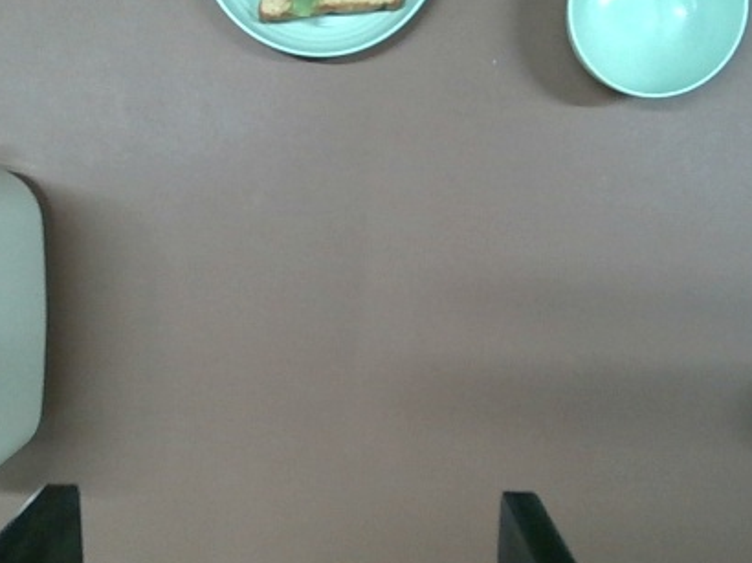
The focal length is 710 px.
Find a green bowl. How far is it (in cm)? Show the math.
Pixel: (657, 4)
Edges: (569, 5), (747, 5)
Span in the image = 747 - 569 = 178 px
Real span ≈ 13.0 cm
Depth = focal length × real span / span in the image = 710 × 13.0 / 178 = 51.9 cm
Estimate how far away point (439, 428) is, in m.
0.628
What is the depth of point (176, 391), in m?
0.630
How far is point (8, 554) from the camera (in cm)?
12.1
